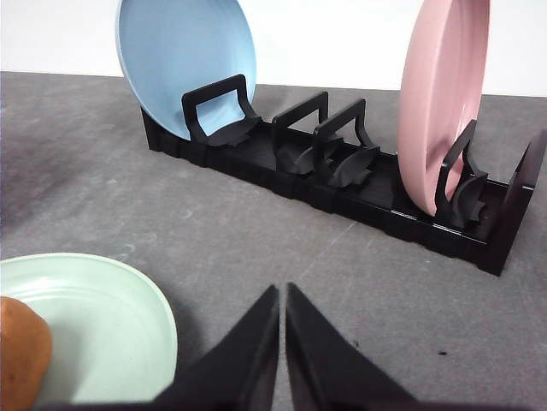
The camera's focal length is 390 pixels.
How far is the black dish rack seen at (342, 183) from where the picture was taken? 37.6 cm
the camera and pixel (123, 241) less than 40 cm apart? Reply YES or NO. YES
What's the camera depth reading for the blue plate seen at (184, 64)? 46.3 cm
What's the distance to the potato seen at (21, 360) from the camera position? 19.5 cm
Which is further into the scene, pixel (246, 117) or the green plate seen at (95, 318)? Pixel (246, 117)
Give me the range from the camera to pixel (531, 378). 22.7 cm
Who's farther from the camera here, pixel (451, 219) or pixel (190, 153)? Pixel (190, 153)
